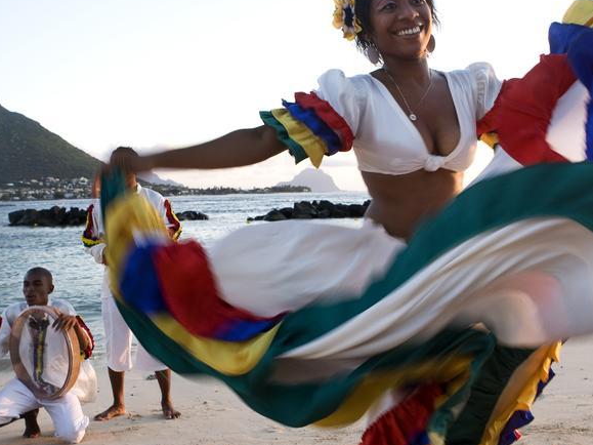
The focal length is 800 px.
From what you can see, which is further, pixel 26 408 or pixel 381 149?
pixel 26 408

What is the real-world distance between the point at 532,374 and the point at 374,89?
3.41 feet

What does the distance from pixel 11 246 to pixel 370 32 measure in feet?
88.6

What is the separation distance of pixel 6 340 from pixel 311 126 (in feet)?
11.7

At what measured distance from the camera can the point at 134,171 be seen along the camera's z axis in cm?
269

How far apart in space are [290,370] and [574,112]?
3.58 feet

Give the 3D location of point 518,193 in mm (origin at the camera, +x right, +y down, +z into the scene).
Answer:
(536, -70, 1943)

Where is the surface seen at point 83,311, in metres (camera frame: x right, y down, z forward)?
(-3.14, 1.31, 11.78)

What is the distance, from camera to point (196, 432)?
16.7 ft

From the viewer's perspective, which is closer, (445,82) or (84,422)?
(445,82)

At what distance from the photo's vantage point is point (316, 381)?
2259 millimetres

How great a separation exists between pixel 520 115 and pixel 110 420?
4.17 metres

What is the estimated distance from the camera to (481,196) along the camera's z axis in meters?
2.01

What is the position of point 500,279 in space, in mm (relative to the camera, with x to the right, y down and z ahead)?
(517, 144, 2036)

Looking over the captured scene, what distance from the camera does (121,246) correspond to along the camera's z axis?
260 centimetres

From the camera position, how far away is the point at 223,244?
2.55 meters

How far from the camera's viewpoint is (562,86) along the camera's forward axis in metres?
2.34

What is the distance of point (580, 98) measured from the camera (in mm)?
2292

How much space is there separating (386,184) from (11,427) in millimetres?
3979

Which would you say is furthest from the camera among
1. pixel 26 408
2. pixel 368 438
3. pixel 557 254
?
pixel 26 408

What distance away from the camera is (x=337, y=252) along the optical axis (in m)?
2.47

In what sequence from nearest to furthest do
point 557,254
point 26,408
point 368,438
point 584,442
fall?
point 557,254 → point 368,438 → point 584,442 → point 26,408
